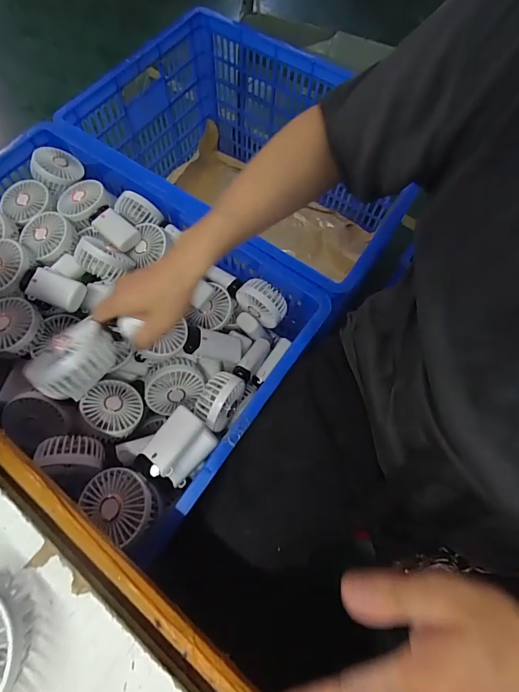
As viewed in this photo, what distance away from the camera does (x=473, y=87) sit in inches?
8.25

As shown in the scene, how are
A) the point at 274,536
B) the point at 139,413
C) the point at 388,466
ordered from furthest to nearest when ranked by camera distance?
1. the point at 139,413
2. the point at 274,536
3. the point at 388,466

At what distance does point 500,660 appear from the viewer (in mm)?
228

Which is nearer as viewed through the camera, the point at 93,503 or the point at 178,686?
the point at 178,686

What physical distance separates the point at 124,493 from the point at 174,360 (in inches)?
7.72

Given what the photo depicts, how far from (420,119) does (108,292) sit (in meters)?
0.474

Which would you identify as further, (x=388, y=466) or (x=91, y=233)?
(x=91, y=233)

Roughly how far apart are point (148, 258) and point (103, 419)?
0.261m

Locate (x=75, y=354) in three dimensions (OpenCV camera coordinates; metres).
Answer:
(-0.184, 0.007, 0.379)

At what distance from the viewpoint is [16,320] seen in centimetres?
54.4

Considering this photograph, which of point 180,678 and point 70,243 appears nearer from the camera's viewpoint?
point 180,678

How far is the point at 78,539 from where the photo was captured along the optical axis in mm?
324

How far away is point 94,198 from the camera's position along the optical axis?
0.638 m

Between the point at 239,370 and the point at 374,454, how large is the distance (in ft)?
0.790

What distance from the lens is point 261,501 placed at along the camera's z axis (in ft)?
1.615

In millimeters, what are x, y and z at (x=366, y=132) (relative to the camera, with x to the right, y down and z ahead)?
(90, -181, 310)

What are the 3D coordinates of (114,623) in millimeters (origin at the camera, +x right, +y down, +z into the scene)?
(-104, 194, 291)

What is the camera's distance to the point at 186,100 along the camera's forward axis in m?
0.967

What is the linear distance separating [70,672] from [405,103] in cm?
45.9

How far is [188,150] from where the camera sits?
3.564 feet

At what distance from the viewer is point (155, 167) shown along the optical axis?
3.354 ft

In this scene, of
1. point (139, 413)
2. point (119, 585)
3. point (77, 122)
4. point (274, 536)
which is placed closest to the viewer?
point (119, 585)

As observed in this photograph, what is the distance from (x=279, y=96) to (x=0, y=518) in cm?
106.5
